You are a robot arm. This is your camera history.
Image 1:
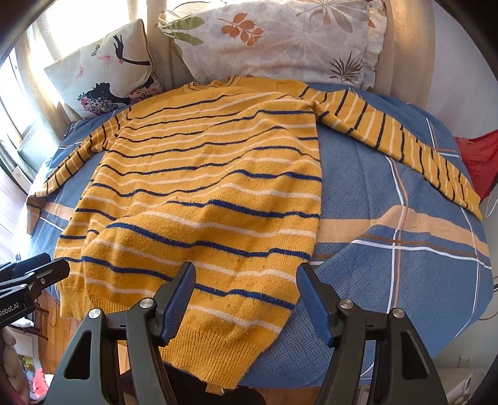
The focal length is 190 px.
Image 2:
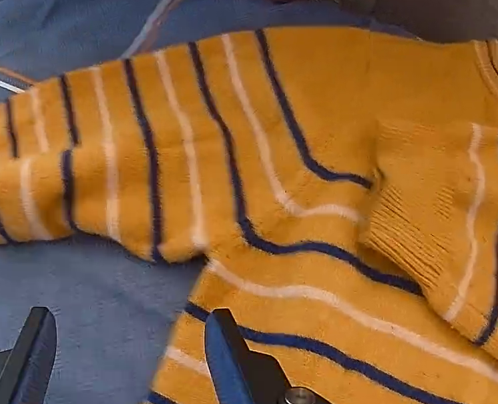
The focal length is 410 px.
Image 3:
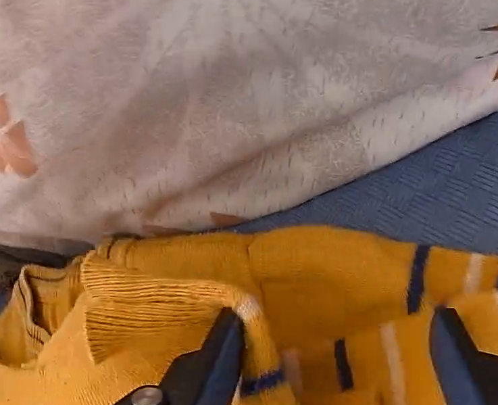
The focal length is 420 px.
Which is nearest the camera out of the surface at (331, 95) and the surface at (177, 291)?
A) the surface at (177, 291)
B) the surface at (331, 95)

A)

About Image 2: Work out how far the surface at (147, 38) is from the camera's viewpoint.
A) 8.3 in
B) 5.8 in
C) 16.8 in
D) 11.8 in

D)

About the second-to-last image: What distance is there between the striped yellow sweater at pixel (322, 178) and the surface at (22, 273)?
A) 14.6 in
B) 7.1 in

B)

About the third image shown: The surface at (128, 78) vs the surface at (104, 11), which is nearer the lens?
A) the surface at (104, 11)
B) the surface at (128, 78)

A)

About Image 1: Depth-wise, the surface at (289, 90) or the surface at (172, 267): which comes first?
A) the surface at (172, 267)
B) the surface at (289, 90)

A)

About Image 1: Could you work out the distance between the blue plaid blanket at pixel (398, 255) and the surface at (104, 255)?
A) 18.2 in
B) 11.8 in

B)

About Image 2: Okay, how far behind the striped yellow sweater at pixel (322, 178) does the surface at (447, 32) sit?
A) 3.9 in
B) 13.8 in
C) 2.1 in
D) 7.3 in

A)

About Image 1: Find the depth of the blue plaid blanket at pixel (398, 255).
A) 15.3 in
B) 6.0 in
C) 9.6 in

B)

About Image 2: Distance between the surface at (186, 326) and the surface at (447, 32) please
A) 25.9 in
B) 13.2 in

B)

